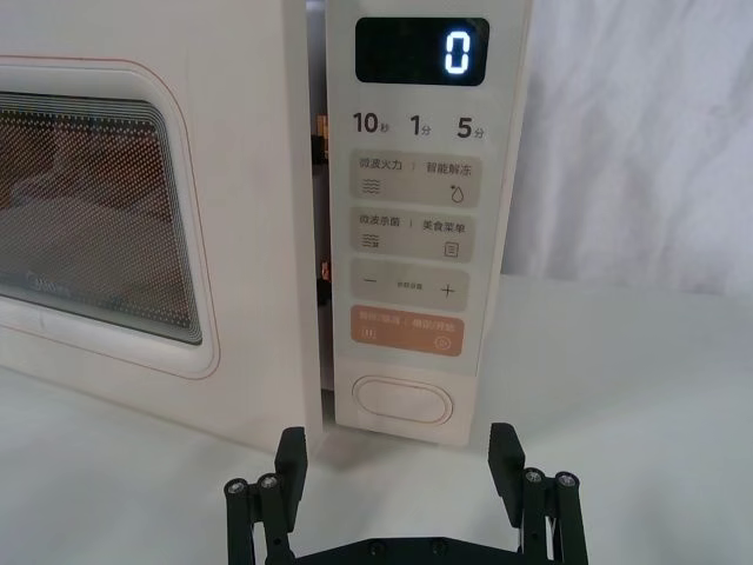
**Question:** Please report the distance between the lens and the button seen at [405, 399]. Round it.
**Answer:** 26 cm

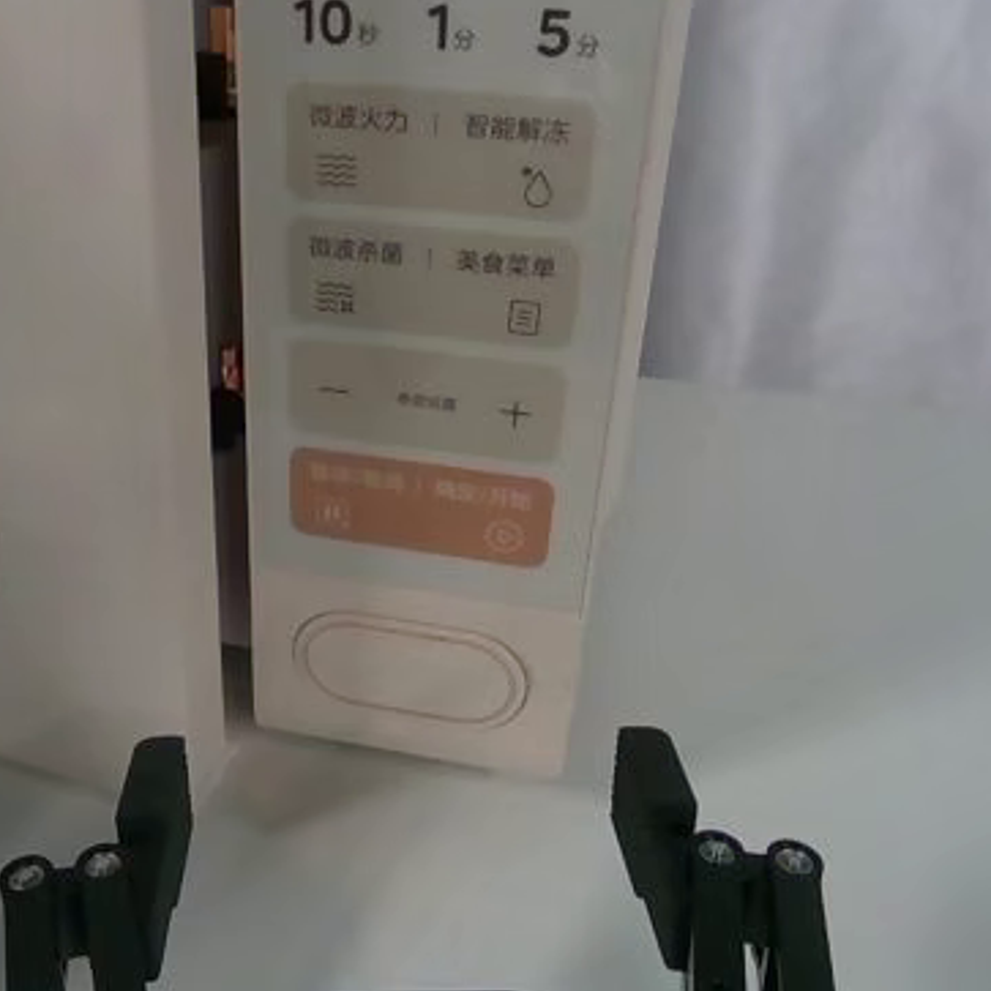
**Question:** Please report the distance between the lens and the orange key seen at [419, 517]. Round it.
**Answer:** 24 cm

